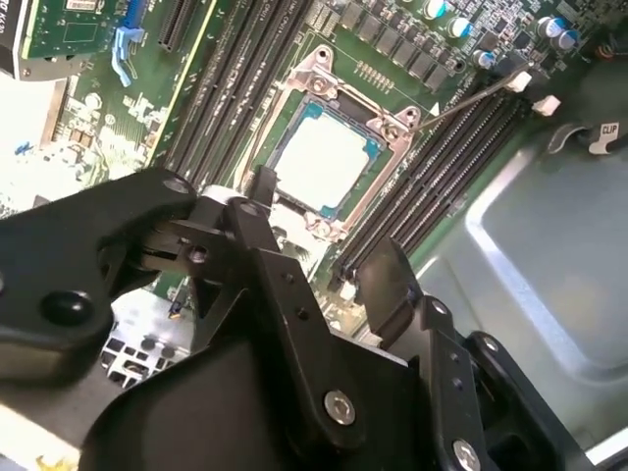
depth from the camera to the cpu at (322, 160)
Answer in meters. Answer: It's about 0.211 m away.
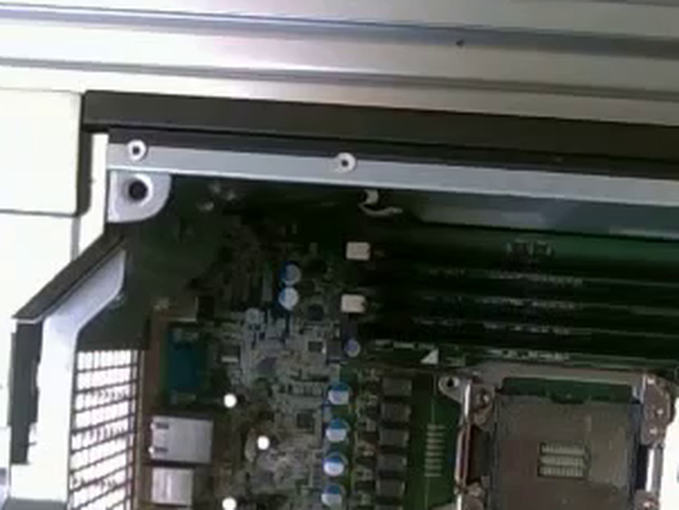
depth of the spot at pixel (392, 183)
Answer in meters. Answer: It's about 0.215 m away.
